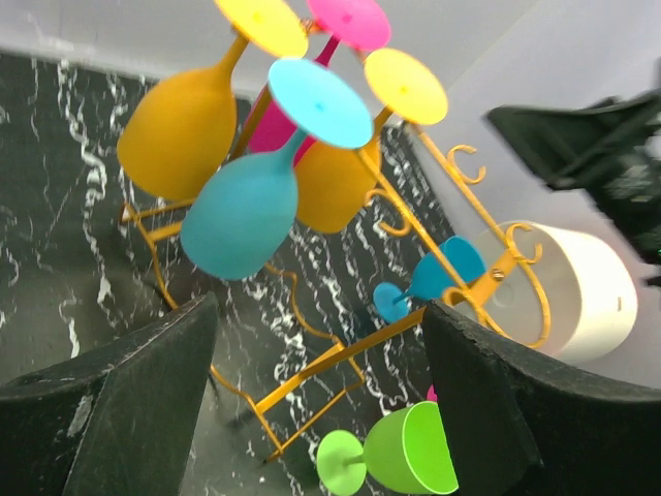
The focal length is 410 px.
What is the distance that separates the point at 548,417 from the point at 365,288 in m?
0.611

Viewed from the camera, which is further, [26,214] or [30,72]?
[30,72]

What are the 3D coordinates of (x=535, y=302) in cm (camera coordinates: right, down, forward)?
(31.6, 7.6, 59.7)

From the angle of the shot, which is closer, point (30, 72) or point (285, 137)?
point (285, 137)

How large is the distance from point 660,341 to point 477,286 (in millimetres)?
630

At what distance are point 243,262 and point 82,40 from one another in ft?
1.656

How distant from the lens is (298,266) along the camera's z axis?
2.034ft

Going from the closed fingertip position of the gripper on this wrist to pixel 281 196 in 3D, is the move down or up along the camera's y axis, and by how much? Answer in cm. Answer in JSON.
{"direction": "up", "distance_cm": 5.8}

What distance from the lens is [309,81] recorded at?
0.840 ft

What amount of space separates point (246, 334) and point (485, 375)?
1.501ft

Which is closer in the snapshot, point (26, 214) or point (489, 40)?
point (26, 214)

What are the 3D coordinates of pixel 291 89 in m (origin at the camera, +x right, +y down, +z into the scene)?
(-0.019, -0.097, 0.242)

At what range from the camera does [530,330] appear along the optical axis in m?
0.600

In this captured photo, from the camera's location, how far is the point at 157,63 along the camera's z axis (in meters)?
0.650

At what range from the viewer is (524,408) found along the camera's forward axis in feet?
0.237

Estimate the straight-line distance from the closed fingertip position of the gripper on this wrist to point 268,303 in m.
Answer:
0.420

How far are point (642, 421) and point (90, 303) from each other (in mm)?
489

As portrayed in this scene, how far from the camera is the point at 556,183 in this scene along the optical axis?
348mm

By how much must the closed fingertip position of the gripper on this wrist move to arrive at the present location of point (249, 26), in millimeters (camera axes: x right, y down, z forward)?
(-44, -158, 100)

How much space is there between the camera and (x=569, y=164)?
339mm

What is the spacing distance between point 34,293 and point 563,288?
0.654 m

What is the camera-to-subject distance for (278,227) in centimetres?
30.7

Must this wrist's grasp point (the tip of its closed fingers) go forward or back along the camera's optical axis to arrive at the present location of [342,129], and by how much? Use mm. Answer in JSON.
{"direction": "forward", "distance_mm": 101}

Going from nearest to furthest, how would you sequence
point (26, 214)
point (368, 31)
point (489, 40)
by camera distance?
point (368, 31) → point (26, 214) → point (489, 40)

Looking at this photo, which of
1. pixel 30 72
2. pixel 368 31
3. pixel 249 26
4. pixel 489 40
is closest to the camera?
pixel 249 26

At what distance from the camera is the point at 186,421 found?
0.382 feet

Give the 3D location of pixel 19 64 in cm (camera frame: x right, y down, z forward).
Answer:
(-40.2, -24.6, 52.9)
